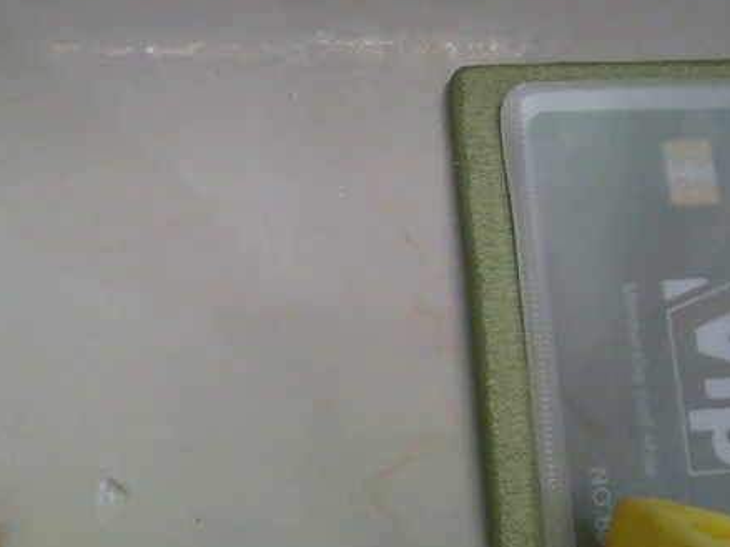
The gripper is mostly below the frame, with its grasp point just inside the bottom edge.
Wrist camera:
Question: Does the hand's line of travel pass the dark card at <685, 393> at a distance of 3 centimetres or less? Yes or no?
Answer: no

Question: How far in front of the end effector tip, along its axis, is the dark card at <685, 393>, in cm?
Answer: approx. 1.9 centimetres

